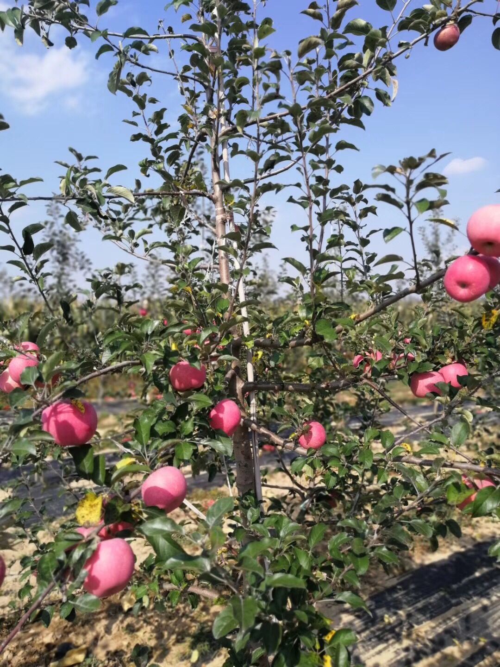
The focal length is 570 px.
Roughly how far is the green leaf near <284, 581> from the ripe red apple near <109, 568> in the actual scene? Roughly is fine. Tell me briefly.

Best guess: 27 cm.

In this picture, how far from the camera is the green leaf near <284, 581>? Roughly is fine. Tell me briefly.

Its depth is about 81 cm.

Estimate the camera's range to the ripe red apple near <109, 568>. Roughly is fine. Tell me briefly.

Roughly 86 cm.

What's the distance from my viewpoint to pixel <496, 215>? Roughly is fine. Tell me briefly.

91 cm.

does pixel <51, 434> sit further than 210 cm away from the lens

no

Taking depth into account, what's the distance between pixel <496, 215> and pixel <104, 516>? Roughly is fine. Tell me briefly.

It comes to 79 cm.

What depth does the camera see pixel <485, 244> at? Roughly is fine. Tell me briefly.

About 94 cm from the camera.

